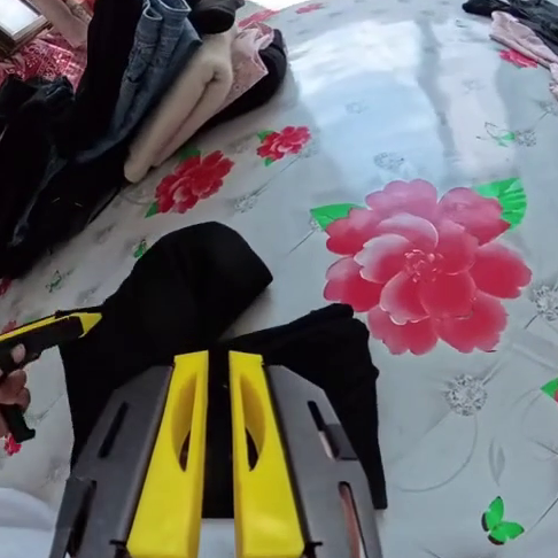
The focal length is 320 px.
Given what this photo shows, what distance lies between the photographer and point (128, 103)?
478 millimetres

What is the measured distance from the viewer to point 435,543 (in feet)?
0.584

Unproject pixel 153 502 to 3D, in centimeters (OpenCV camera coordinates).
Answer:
(-2.6, 4.8, 5.4)

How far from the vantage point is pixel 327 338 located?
10.53 inches

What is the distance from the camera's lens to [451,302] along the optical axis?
0.281 m

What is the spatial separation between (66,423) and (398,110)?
2.167 feet

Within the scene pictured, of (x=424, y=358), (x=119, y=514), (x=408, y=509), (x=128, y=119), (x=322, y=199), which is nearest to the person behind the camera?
(x=119, y=514)

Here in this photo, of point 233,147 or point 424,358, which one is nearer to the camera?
point 424,358

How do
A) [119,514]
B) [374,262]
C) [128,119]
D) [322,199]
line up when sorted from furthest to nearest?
1. [128,119]
2. [322,199]
3. [374,262]
4. [119,514]

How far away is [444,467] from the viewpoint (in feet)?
0.694

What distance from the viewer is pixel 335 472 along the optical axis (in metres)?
0.069

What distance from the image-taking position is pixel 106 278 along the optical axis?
1.577ft

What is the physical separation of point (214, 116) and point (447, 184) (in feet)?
1.373

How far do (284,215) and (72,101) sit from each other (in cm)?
44.9

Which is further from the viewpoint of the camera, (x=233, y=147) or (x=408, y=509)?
(x=233, y=147)

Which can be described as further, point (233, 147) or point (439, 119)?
point (233, 147)

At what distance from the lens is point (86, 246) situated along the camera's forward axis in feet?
1.837

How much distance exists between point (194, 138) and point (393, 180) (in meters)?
0.392

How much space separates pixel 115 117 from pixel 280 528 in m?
0.627

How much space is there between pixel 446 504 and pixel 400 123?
44.3 cm

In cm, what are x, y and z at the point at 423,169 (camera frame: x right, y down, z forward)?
(17.4, -13.5, 37.2)

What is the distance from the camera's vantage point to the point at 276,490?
63 mm

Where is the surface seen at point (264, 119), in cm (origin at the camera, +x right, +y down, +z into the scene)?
(-1.3, -27.5, 54.0)
